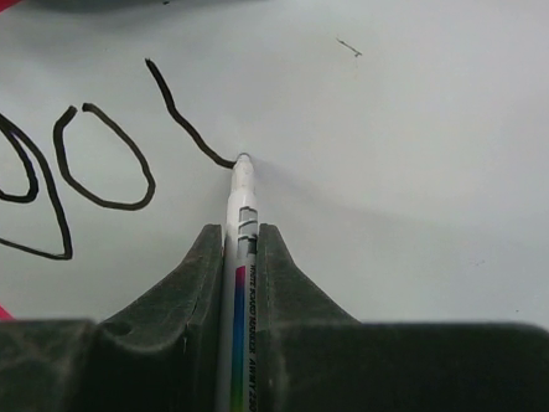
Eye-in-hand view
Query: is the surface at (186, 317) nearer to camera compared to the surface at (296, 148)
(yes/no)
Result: Yes
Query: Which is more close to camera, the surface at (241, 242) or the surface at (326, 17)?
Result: The surface at (241, 242)
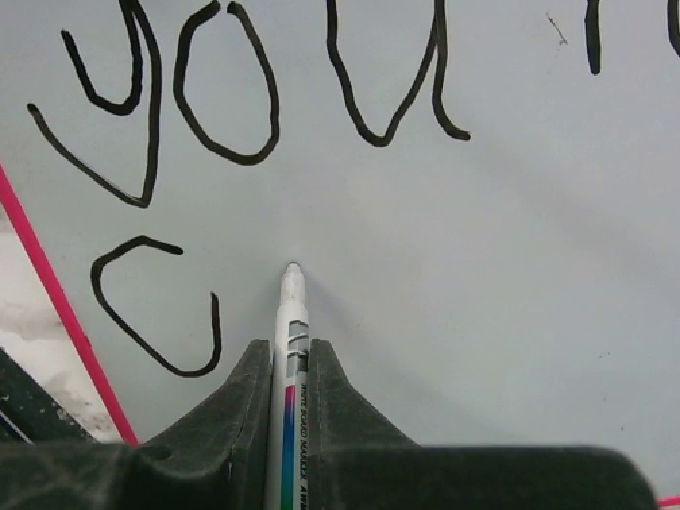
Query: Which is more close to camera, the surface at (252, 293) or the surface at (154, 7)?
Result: The surface at (154, 7)
